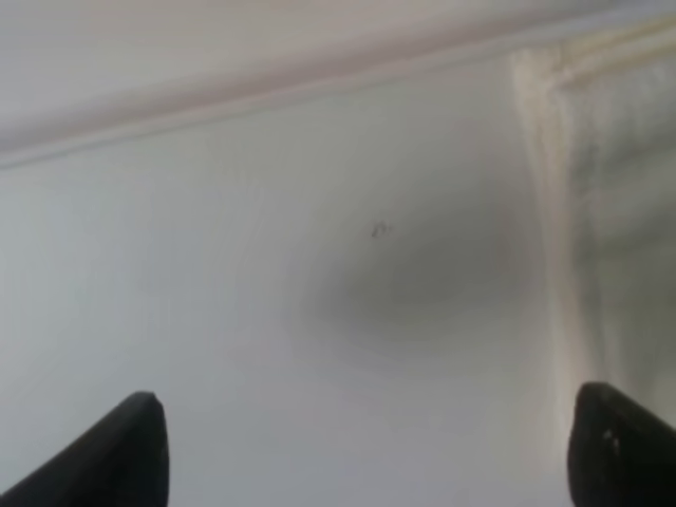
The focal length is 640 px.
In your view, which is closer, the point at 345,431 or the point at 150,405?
the point at 150,405

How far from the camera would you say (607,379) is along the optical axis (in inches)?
6.08

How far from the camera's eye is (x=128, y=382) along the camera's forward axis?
0.508 feet

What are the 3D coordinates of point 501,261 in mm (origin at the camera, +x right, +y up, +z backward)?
(35, -1, -145)

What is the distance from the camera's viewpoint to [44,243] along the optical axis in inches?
5.62

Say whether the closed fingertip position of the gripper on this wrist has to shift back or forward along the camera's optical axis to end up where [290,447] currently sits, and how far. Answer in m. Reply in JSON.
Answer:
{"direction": "forward", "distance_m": 0.037}

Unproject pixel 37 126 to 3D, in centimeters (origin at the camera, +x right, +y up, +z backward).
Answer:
(-6.3, 2.7, -13.4)

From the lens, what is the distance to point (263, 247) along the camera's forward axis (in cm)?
14.4

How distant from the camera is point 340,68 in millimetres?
131

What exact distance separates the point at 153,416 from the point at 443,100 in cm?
8.3

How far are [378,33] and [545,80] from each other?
0.116 feet

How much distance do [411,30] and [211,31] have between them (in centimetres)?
4.0

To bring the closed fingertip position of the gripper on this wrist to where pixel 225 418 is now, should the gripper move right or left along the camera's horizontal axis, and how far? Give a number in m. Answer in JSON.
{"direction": "left", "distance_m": 0.032}

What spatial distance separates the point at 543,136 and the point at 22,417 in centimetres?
13.8

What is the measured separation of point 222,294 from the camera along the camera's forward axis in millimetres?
147

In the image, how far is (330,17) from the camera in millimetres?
127

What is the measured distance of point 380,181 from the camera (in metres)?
0.139

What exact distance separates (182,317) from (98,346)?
2.1cm

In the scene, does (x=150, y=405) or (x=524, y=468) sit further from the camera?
(x=524, y=468)

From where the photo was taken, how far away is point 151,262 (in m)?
0.145

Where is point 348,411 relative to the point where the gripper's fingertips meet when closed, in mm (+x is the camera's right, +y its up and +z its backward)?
(-2, -8, -34)

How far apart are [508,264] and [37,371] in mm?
113

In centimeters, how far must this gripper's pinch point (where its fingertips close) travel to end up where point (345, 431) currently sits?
3.8

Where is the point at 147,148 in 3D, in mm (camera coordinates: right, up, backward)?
(-41, 23, -136)
